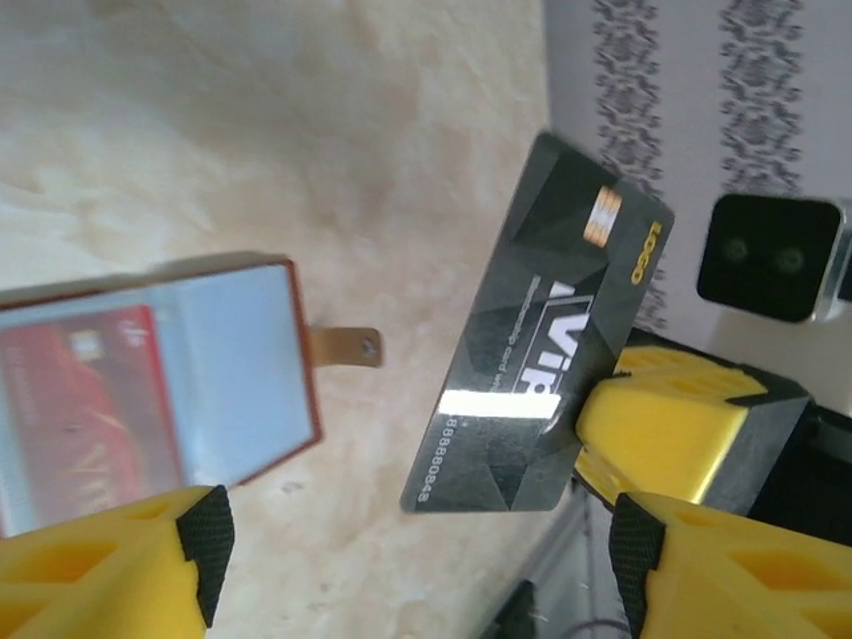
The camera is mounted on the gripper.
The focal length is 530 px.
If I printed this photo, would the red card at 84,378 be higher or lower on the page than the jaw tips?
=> higher
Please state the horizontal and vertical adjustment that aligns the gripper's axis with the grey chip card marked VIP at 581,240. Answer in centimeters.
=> 3.5 cm to the right / 3.8 cm up
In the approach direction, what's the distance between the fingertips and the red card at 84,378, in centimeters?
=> 9.2 cm
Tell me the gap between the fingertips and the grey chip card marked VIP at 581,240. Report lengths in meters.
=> 0.068 m
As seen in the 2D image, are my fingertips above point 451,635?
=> yes
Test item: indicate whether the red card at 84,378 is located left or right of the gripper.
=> left
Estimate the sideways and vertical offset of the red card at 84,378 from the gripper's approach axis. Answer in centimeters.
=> 12.3 cm to the left / 3.0 cm down
